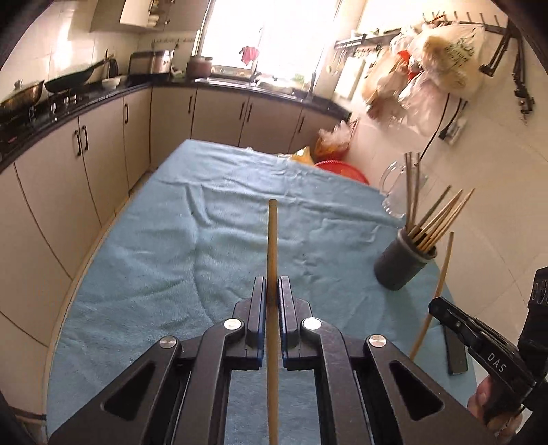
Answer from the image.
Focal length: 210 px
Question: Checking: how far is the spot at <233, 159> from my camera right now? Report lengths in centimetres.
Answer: 50.5 centimetres

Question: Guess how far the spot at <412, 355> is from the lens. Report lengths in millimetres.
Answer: 155 millimetres

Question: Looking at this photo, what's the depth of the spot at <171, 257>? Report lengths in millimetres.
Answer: 258 millimetres

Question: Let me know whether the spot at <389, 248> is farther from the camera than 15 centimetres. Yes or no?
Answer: yes

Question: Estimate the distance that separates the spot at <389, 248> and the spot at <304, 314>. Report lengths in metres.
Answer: 0.307 metres

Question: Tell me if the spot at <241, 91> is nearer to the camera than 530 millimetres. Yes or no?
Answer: no

